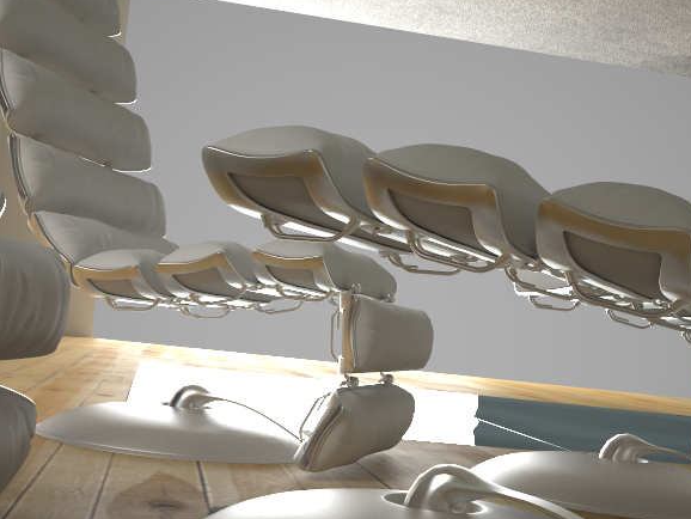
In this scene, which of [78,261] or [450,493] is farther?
[78,261]

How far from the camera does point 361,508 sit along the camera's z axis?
1083mm

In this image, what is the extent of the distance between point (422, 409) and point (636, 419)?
1.28m

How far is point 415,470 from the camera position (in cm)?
193

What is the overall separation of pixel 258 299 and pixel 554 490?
2.38 feet

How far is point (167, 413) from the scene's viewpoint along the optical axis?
1.90m

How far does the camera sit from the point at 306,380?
4654 millimetres

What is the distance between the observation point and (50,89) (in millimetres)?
1942

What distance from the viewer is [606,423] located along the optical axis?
3887 mm

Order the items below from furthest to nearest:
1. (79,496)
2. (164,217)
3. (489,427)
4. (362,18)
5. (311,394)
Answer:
(362,18), (311,394), (489,427), (164,217), (79,496)

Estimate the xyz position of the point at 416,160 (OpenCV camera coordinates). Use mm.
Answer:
(60, -83, 901)

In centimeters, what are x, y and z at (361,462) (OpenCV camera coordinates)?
(3, 38, 197)

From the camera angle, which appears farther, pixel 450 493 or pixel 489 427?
pixel 489 427

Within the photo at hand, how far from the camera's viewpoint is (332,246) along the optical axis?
1.79m

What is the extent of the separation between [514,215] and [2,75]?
124 cm

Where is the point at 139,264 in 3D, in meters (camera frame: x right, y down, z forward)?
(-0.34, 0.01, 1.78)

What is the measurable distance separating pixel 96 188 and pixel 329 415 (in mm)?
679

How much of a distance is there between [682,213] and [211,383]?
10.2 ft

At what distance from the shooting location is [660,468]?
1.83 m

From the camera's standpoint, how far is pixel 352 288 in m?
1.79

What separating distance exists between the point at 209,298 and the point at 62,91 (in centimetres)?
47

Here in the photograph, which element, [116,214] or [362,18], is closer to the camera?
[116,214]

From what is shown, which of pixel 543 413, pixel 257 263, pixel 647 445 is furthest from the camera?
pixel 543 413
